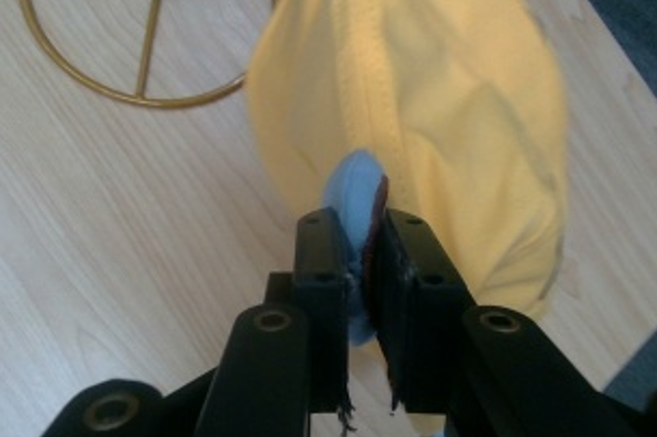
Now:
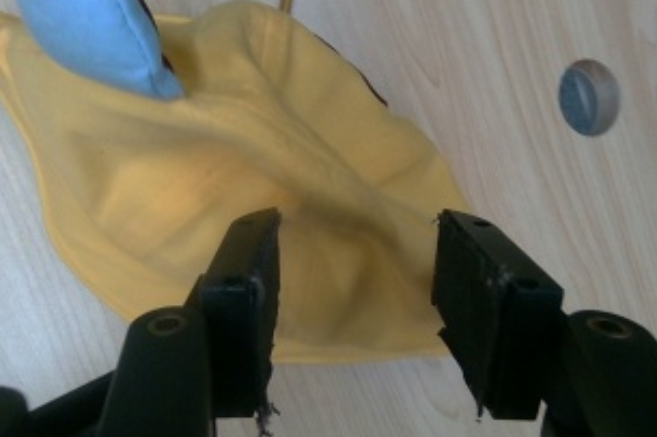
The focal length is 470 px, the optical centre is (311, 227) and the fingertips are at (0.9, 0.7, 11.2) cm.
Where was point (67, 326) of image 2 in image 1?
[165, 267]
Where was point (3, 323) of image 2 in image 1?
[116, 273]
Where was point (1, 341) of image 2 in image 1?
[118, 288]
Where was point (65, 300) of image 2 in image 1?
[160, 248]
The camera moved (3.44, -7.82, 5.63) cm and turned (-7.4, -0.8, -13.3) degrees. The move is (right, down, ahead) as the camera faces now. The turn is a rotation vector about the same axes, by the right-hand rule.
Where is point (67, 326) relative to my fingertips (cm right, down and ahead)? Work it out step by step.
Same point in image 1: (165, 267)
Lens distortion: small
Corrected for the turn = (165, 267) rotated by (7.4, 0.8, 13.3) degrees = (174, 173)
Shift in y = 173 - 326 = -153 px
Pixels from centre = 173 - 227 = -54 px
Depth = (focal length · move down - pixels from centre · move ahead) / shift = (470 · (-7.82) - (-54) · 5.63) / (-153) = (-3675.4 - (-304.02)) / (-153) = -3371.38 / (-153) = 22.0 cm
Right of the camera = (x - centre x) · depth / focal length = (67 - 311) · 22.0 / 470 = -11.4 cm
Down from the camera = (y - centre y) · depth / focal length = (326 - 227) · 22.0 / 470 = 4.6 cm
Offset = (right, down, depth) - fingertips = (-11.4, 4.6, 22.0) - (0.9, 0.7, 11.2) = (-12.3, 3.9, 10.8) cm
Between the fingers? no
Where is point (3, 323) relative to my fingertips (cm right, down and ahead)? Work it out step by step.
Same point in image 1: (116, 273)
Lens distortion: small
Corrected for the turn = (116, 273) rotated by (7.4, 0.8, 13.3) degrees = (125, 167)
Shift in y = 167 - 323 = -156 px
Pixels from centre = 167 - 227 = -60 px
Depth = (focal length · move down - pixels from centre · move ahead) / shift = (470 · (-7.82) - (-60) · 5.63) / (-156) = (-3675.4 - (-337.8)) / (-156) = -3337.6 / (-156) = 21.4 cm
Right of the camera ≈ -14.2 cm
Down from the camera ≈ 4.4 cm
Offset = (right, down, depth) - fingertips = (-14.2, 4.4, 21.4) - (0.9, 0.7, 11.2) = (-15.1, 3.7, 10.2) cm
Between the fingers? no
